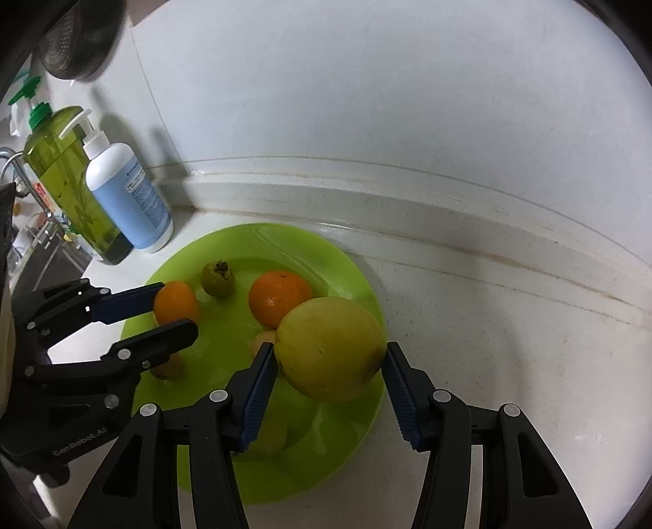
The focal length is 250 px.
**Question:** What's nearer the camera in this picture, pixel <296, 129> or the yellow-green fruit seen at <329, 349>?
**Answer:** the yellow-green fruit seen at <329, 349>

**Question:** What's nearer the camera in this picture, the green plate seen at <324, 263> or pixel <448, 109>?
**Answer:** pixel <448, 109>

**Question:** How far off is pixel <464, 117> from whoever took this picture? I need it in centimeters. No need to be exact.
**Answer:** 12 cm

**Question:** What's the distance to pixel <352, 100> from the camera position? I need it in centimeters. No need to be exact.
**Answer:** 14 cm

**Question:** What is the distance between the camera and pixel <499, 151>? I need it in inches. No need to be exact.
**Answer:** 5 in

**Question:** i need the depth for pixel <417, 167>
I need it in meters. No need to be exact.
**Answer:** 0.17 m

